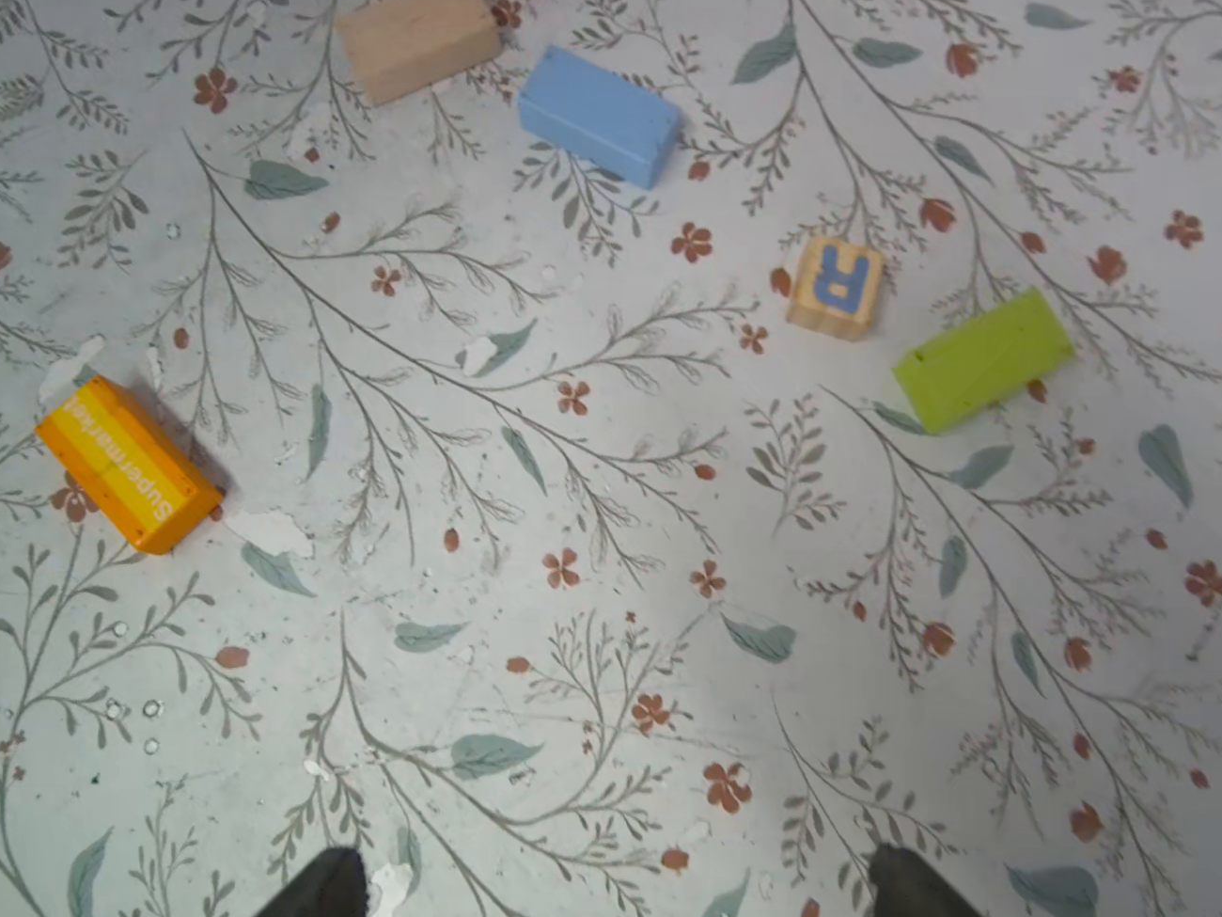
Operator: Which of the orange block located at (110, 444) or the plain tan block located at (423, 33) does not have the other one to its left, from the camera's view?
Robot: the orange block
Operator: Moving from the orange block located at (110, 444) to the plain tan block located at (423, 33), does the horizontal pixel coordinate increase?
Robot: yes
